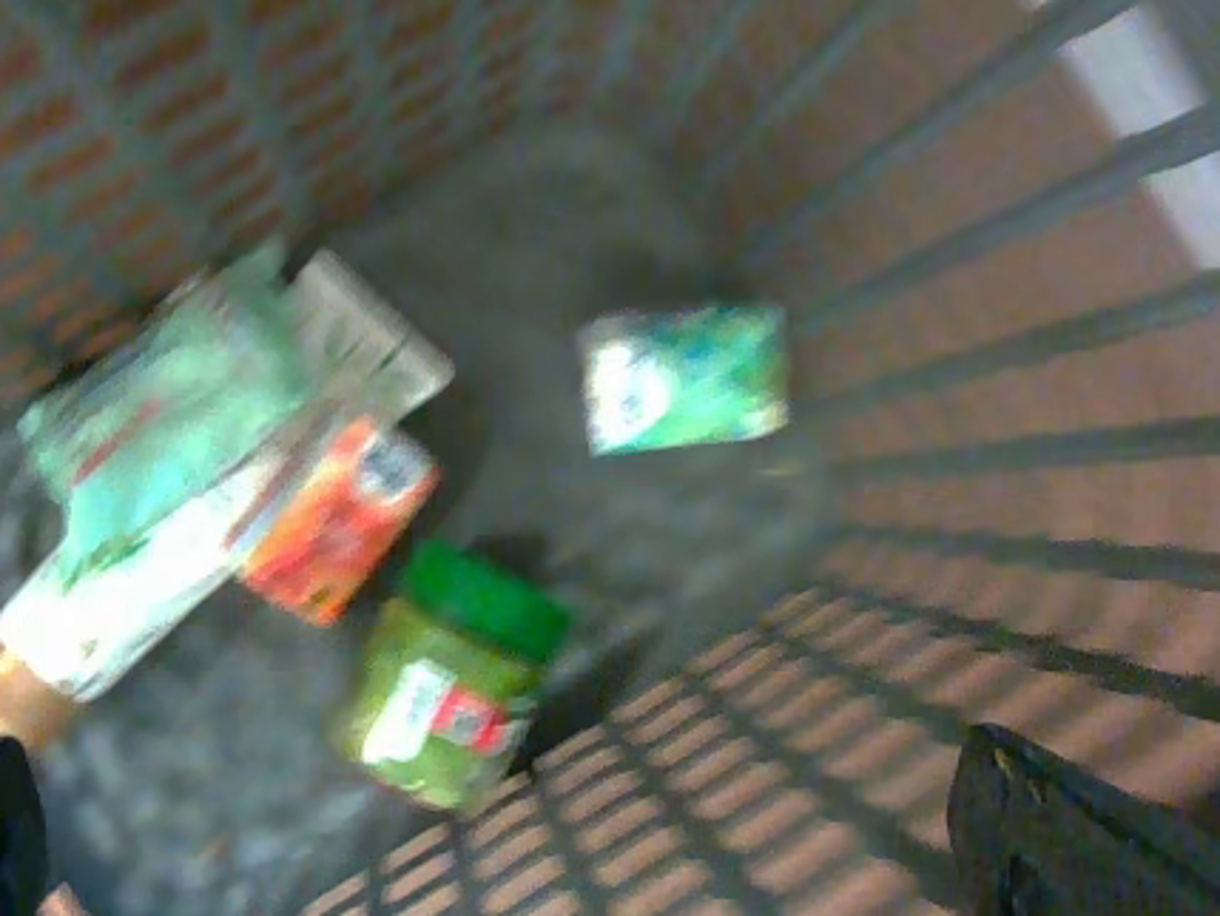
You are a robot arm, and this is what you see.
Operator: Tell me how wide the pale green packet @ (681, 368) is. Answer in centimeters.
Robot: about 5.2 cm
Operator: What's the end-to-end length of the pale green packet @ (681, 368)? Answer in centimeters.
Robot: about 8.3 cm
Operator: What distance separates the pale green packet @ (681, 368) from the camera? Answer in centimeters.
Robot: about 37.0 cm
